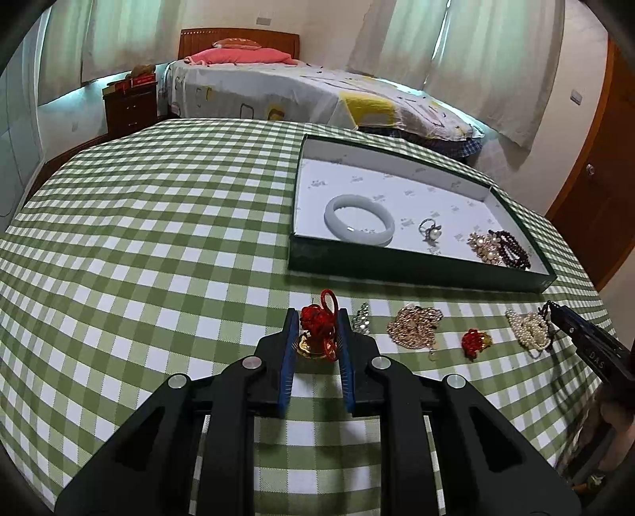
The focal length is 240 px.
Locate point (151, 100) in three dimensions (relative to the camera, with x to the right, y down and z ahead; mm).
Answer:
(-1303, -1227, 1291)

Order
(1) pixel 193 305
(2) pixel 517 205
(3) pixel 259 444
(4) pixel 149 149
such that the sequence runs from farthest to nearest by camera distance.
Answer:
(2) pixel 517 205, (4) pixel 149 149, (1) pixel 193 305, (3) pixel 259 444

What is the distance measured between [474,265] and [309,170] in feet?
0.713

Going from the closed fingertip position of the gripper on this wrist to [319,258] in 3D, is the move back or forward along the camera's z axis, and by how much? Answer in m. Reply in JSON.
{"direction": "forward", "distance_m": 0.040}

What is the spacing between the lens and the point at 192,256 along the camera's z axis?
173mm

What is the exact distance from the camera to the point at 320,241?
15.7 cm

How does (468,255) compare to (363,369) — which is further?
(468,255)

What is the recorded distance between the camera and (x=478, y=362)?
5.86 inches

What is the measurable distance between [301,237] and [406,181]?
0.248 metres

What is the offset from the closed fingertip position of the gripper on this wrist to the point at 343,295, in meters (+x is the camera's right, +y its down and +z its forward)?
(0.019, -0.006, 0.044)

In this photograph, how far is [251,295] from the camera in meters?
0.161

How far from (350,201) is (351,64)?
2252 mm

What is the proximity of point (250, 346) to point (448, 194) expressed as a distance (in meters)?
0.355

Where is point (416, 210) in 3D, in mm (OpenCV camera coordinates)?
(121, -57, 279)

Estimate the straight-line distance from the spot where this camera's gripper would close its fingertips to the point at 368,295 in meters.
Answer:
0.062

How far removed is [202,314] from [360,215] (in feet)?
0.579

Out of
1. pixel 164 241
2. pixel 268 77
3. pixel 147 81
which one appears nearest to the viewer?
pixel 164 241

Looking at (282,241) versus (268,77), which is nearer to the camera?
(282,241)

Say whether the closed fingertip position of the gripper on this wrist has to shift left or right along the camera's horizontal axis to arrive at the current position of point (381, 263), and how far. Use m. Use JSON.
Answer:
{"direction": "right", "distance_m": 0.046}

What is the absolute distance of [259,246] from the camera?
0.634ft

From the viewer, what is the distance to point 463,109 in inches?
49.12

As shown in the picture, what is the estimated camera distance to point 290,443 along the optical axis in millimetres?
100

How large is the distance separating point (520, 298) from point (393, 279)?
0.586 feet

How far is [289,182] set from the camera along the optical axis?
0.271 m

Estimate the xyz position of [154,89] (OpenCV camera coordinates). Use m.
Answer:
(-1.269, -1.292, 1.242)

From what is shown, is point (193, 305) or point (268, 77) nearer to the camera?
point (193, 305)

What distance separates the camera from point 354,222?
0.773 feet
